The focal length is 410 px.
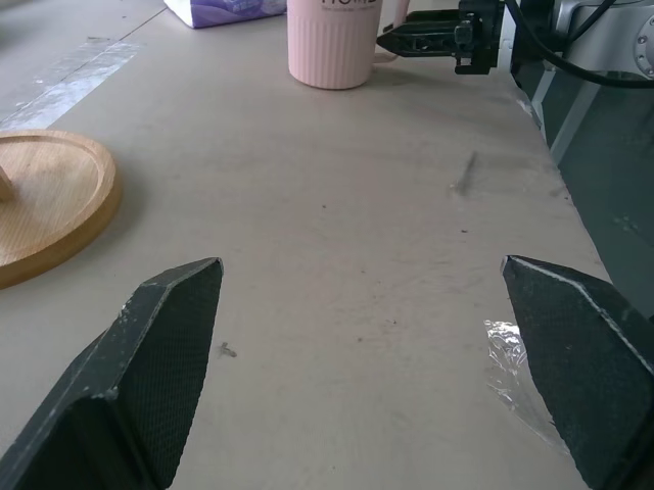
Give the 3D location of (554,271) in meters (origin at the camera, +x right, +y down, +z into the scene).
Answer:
(0.047, 0.005, 0.083)

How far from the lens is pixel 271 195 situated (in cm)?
25.4

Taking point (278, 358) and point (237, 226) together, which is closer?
point (278, 358)

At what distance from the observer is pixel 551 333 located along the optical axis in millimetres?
81

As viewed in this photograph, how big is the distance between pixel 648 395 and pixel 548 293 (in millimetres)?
28

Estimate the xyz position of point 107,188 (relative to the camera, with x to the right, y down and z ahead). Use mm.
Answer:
(-128, -34, 233)

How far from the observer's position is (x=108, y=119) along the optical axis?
310 mm

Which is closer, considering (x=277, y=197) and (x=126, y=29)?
(x=277, y=197)

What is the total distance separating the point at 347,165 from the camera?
0.279 meters

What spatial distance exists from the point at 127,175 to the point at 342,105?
179 mm

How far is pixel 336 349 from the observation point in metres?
0.179

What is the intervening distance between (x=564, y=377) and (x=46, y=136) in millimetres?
311

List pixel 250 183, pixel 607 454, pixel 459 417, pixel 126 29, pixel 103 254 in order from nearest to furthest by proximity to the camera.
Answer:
pixel 607 454
pixel 459 417
pixel 103 254
pixel 250 183
pixel 126 29

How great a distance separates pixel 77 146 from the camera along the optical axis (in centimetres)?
25.9

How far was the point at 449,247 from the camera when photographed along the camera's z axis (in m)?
0.227

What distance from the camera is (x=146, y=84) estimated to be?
354 millimetres

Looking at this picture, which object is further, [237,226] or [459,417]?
[237,226]

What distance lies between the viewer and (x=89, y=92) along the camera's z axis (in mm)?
339

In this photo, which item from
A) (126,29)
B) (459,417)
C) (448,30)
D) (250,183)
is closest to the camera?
(459,417)

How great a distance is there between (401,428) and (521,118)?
0.283 meters

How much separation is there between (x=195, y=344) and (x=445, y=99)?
1.101ft

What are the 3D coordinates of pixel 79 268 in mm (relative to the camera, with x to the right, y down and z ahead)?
(-128, 12, 206)

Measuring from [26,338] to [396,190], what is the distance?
0.699 feet
